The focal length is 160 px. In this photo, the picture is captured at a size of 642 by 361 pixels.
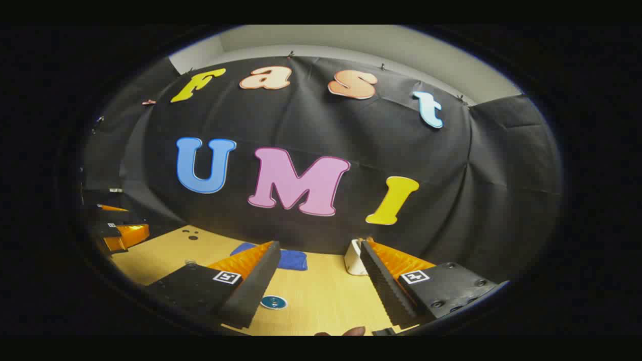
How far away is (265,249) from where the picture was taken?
120 mm

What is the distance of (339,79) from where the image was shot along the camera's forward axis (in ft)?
1.605

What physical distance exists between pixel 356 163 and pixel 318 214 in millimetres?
289

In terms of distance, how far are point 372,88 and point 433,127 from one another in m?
0.377

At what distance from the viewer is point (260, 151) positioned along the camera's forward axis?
1.808 feet

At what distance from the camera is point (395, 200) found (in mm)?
659

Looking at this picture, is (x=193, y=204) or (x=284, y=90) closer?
(x=284, y=90)

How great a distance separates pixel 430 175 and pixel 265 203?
0.809 m

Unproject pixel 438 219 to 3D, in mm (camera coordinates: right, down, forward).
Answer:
(768, 267, 733)

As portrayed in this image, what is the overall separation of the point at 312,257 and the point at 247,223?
42.5cm

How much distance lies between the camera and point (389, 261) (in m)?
0.092

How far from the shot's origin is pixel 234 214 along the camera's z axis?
621 mm

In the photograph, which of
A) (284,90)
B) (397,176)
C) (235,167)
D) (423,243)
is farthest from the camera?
(423,243)

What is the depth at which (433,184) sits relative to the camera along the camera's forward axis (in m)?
0.648

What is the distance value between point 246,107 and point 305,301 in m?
0.899

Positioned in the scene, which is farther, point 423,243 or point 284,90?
point 423,243

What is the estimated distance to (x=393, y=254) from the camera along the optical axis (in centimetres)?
10.1

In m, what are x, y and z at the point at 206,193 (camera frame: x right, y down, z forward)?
(-0.550, 0.055, 0.573)

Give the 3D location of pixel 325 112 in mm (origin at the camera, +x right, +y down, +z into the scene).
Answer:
(18, -300, 535)

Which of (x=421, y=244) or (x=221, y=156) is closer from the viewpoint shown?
(x=221, y=156)

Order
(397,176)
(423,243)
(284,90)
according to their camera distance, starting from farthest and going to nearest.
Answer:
(423,243)
(397,176)
(284,90)

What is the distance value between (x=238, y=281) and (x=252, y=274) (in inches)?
0.62

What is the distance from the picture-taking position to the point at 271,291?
0.408 m
